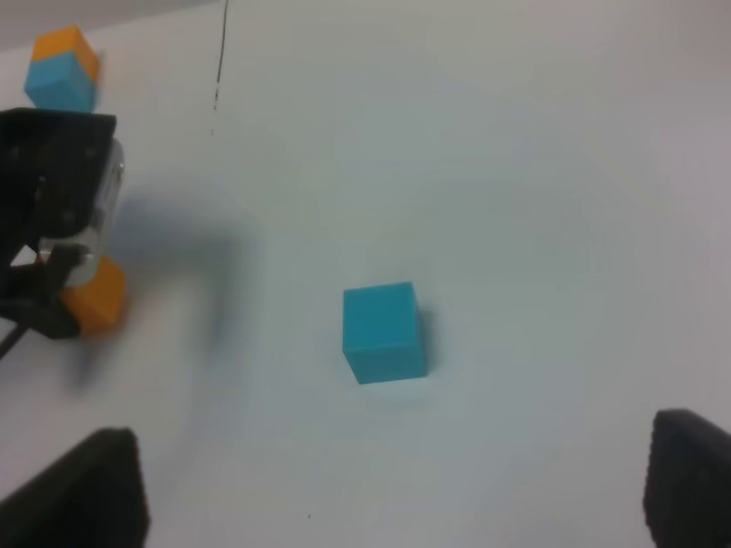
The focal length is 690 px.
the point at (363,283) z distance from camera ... 44.7 centimeters.
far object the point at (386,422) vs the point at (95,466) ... The point at (386,422).
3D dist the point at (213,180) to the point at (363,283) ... 16.0 centimeters.
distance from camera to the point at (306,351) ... 42.4 centimeters.
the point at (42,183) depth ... 34.3 centimeters.
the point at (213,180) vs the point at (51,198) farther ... The point at (213,180).
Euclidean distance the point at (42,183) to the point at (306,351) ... 17.2 centimeters.
